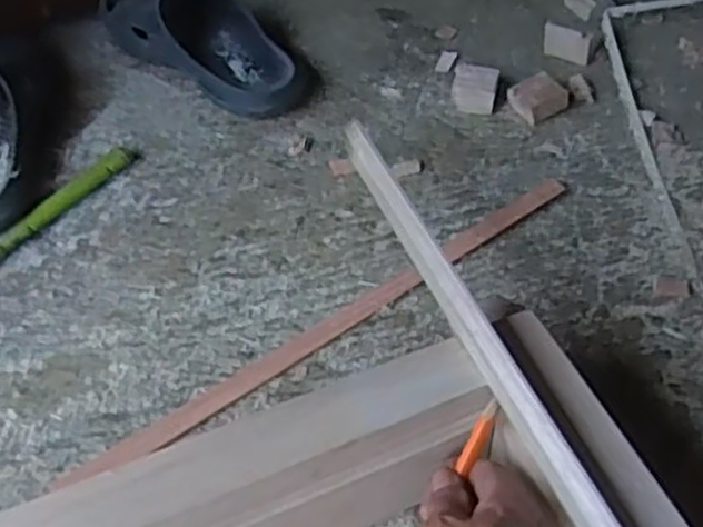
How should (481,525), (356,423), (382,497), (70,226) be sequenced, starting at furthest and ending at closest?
(70,226), (382,497), (356,423), (481,525)

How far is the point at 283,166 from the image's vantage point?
2.713 feet

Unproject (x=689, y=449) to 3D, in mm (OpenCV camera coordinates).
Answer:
(246, 136, 592)

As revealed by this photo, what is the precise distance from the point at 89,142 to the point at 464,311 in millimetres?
500

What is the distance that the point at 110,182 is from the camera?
819 millimetres

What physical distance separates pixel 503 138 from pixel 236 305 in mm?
320

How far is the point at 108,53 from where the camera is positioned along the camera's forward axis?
970mm

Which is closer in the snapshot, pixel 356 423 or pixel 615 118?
pixel 356 423

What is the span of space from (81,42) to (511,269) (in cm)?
56.6

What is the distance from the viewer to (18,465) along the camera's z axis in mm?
620

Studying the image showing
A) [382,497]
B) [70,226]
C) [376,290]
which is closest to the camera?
[382,497]

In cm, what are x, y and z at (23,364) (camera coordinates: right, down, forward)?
(-25.6, 7.9, 68.3)

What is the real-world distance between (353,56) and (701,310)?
47.8 centimetres

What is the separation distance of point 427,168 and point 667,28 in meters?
0.36

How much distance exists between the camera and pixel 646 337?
0.66 m

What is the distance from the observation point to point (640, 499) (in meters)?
0.45

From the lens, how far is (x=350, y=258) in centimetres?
73.7

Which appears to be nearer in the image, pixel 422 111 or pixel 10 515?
pixel 10 515

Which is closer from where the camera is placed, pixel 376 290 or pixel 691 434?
pixel 691 434

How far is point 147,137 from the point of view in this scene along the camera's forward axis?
86.8 centimetres

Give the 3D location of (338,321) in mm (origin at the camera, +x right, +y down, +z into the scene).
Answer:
(-10, 48, 687)

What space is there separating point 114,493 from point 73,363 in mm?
228

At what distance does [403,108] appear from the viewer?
87.5cm
